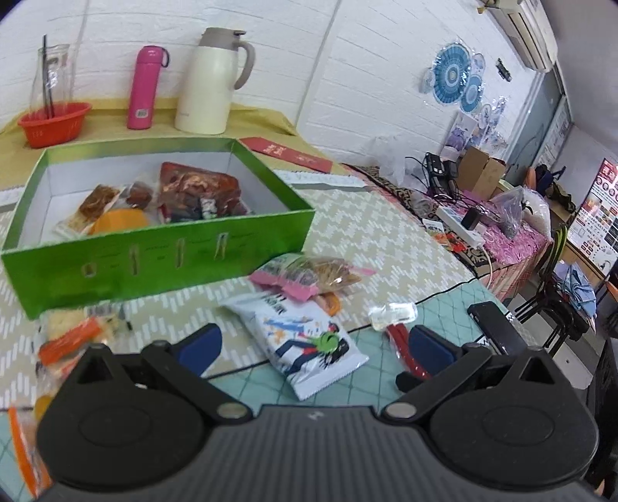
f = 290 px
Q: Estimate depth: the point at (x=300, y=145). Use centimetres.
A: Approximately 70.2 cm.
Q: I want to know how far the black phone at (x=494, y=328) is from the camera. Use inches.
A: About 12.4 in.
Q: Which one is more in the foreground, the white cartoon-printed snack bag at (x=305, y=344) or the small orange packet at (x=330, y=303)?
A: Should be the white cartoon-printed snack bag.
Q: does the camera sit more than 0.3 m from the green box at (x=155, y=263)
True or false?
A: false
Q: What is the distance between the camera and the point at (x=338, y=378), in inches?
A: 7.8 in.
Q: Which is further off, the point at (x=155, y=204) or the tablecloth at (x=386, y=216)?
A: The tablecloth at (x=386, y=216) is further.
